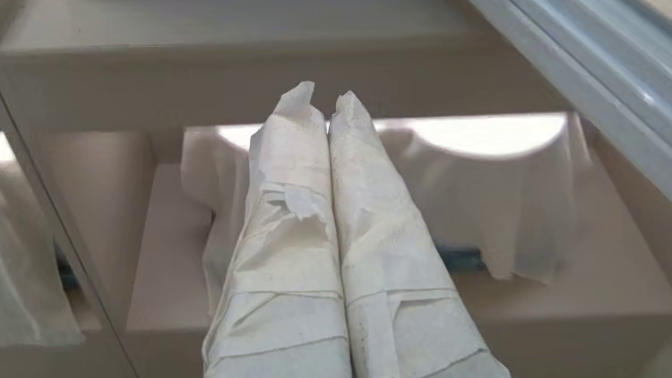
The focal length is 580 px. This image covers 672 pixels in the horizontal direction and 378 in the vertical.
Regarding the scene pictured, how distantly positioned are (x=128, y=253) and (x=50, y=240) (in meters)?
0.115

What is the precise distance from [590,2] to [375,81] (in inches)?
7.37

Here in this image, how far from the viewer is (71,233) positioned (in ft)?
2.198

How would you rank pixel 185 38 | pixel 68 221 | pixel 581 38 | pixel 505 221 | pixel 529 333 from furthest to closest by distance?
pixel 529 333 → pixel 505 221 → pixel 68 221 → pixel 185 38 → pixel 581 38

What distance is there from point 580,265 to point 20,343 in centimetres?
86.5

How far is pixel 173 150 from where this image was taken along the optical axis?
3.411 feet

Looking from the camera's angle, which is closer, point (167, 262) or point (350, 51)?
point (350, 51)

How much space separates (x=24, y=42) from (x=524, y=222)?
2.123ft

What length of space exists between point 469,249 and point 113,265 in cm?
52.0

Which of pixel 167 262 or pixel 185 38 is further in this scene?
pixel 167 262

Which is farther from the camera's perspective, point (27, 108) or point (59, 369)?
point (59, 369)

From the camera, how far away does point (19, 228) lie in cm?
78.4

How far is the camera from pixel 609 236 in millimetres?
992

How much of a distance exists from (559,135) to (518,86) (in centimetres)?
27.9

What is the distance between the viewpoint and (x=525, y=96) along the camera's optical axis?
55.5 cm

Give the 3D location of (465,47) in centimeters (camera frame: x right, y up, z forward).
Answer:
(10.8, 12.1, 50.7)

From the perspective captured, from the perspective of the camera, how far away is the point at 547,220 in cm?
84.8

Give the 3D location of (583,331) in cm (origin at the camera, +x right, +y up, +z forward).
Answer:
(37.3, -21.7, 93.5)

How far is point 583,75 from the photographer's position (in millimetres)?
378

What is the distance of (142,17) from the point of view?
50.1cm

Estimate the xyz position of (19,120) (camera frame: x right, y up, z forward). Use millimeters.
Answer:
(-308, 66, 532)

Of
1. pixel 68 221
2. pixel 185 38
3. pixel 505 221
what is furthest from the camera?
pixel 505 221

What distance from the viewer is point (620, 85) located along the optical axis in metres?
0.357
